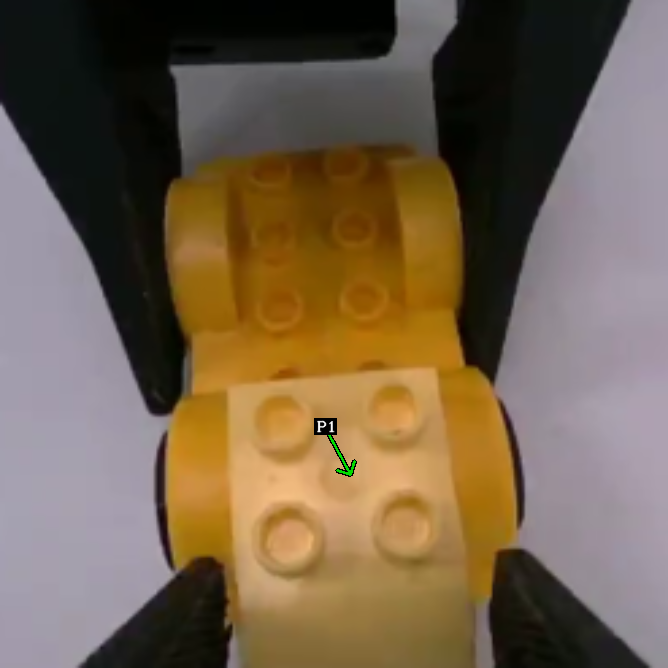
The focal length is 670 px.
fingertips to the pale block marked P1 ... 17 mm
